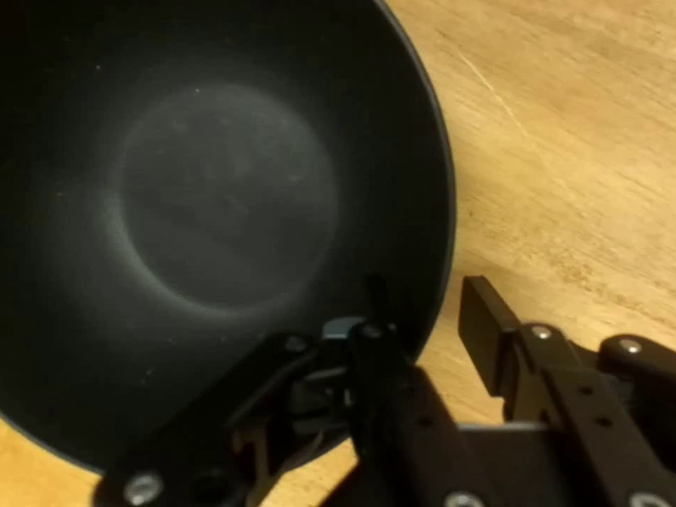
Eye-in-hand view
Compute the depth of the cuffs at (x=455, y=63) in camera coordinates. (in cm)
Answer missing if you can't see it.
missing
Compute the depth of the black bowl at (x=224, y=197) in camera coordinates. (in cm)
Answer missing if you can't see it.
Somewhere near 21.0 cm.
